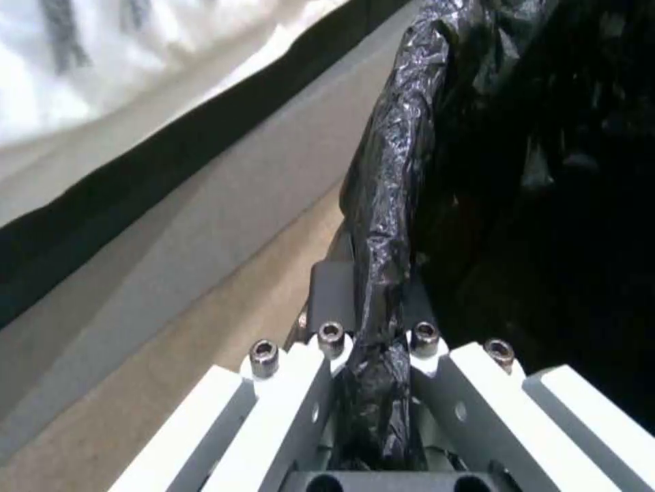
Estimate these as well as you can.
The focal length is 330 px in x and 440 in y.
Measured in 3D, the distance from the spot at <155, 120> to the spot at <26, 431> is 33.8 centimeters.
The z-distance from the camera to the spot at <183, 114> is 32.4 centimeters.
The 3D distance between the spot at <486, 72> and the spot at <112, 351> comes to 49.4 centimeters.
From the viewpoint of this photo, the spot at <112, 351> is 44.5 centimeters away.
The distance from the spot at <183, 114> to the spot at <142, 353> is 28.8 centimeters.
